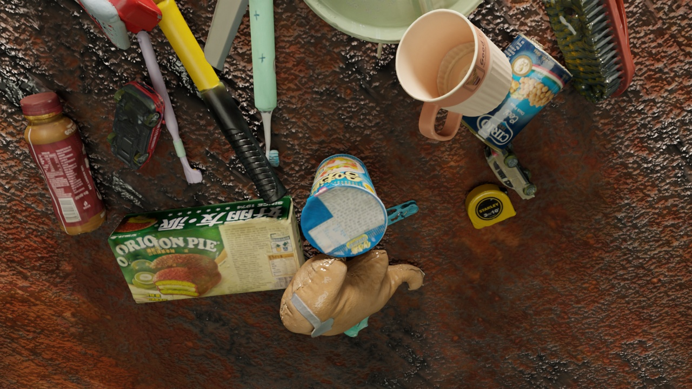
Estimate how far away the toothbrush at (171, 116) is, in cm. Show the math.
Edges: (139, 31), (196, 183)
True size across the line of sight ≈ 19.5 cm
Size in the image = √((196 − 139)² + (183 − 31)²) = 162 px
Focal length ≈ 500 px
Distance from the camera = focal length × true size ÷ size in the image = 500 × 19.5 ÷ 162 = 60.2 cm
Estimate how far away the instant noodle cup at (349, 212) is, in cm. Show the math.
Edges: (344, 153), (344, 257)
True size across the line of sight ≈ 12.5 cm
Size in the image = 257 − 153 = 104 px
Distance from the camera = focal length × true size ÷ size in the image = 500 × 12.5 ÷ 104 = 60.1 cm
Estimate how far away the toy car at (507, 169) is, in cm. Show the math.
Edges: (492, 148), (523, 199)
True size across the line of sight ≈ 7.5 cm
Size in the image = √((523 − 492)² + (199 − 148)²) = 60 px
Distance from the camera = focal length × true size ÷ size in the image = 500 × 7.5 ÷ 60 = 62.5 cm
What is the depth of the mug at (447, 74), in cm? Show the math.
Edges: (419, 16), (487, 113)
True size across the line of sight ≈ 11.8 cm
Size in the image = √((487 − 419)² + (113 − 16)²) = 118 px
Distance from the camera = focal length × true size ÷ size in the image = 500 × 11.8 ÷ 118 = 50.0 cm
